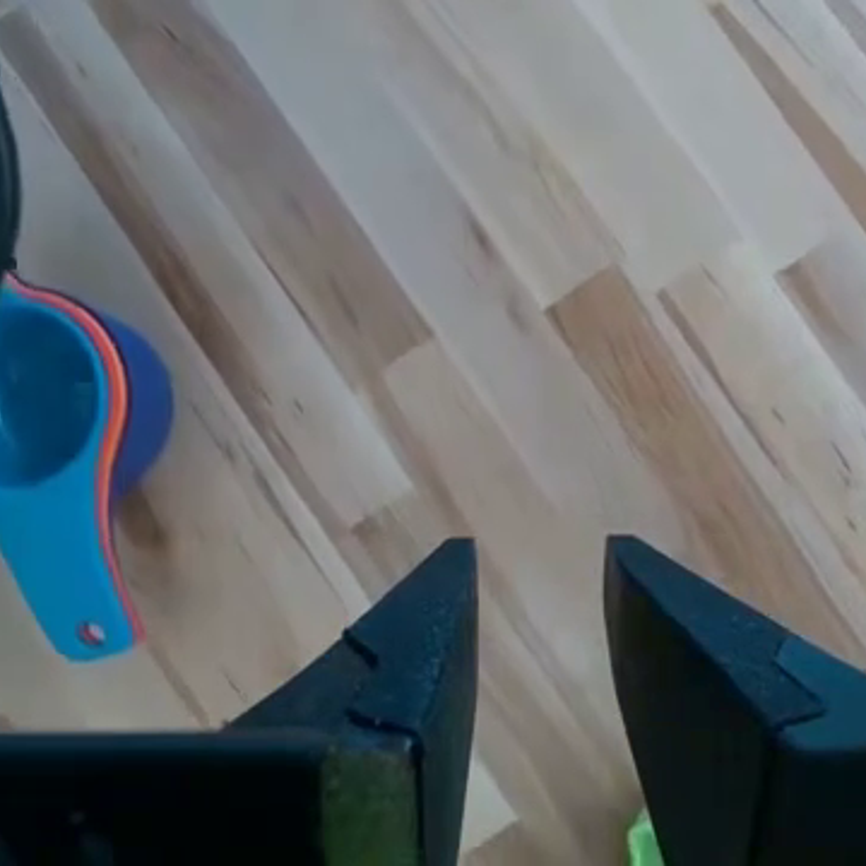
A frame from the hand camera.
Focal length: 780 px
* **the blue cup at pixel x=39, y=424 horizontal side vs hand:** left
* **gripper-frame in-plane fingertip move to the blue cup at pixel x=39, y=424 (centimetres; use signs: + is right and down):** [-18.0, 4.6]
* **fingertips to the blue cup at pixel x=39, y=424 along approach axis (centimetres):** 18.8
